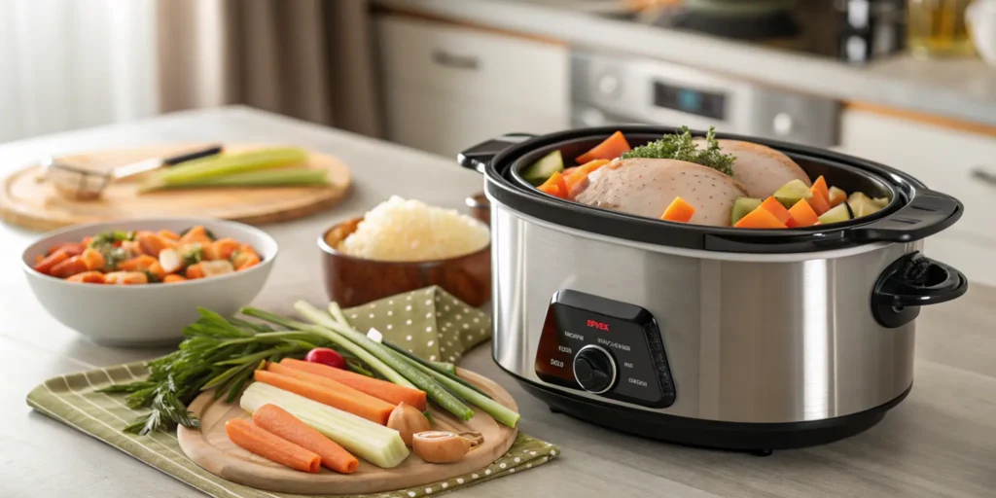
the white ceramic bowl at pixel (147, 300) / the slow cooker at pixel (713, 304) distance ... 1.7 ft
distance from camera to the slow cooker ... 4.2 ft
the brown ceramic bowl at pixel (400, 274)/the surface at (819, 309) farther from lens ... the brown ceramic bowl at pixel (400, 274)
the white ceramic bowl at pixel (147, 300) range from camera ... 5.1 ft
depth of the surface at (136, 180) ... 6.9 ft
